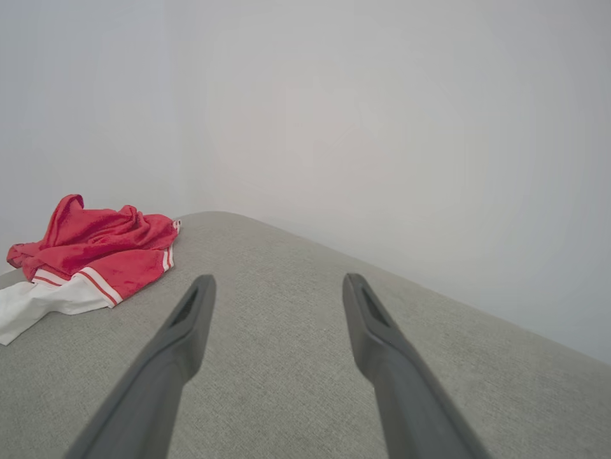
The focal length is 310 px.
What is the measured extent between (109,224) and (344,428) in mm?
373

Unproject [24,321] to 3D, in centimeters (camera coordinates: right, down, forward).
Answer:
(-30.5, 10.1, 30.9)

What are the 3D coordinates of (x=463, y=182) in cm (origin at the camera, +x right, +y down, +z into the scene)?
(24.0, -7.2, 51.0)

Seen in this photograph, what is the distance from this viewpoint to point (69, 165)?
0.745 meters

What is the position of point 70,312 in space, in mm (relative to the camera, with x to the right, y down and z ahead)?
(-265, 94, 329)

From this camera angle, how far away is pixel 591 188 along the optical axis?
1.420 feet

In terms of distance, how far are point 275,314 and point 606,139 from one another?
0.451 m

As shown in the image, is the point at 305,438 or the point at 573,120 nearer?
the point at 305,438

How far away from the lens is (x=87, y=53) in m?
0.691

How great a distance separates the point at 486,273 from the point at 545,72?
291 mm

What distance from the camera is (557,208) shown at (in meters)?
0.460

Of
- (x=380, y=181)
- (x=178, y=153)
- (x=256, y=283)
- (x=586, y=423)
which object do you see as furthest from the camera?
(x=178, y=153)

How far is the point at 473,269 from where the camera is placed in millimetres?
544

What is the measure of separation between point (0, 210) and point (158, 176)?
1.308 ft

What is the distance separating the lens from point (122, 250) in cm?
39.7

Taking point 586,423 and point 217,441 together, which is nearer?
point 217,441

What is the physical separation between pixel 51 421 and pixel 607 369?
53.3 cm

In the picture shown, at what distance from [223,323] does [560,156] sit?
0.474 meters

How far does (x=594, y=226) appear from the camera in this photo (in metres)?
0.444

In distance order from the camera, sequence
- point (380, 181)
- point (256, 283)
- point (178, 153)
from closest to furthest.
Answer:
1. point (256, 283)
2. point (380, 181)
3. point (178, 153)

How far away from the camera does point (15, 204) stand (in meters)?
0.681

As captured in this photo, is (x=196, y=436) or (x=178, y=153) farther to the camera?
(x=178, y=153)

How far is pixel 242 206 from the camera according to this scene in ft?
2.718
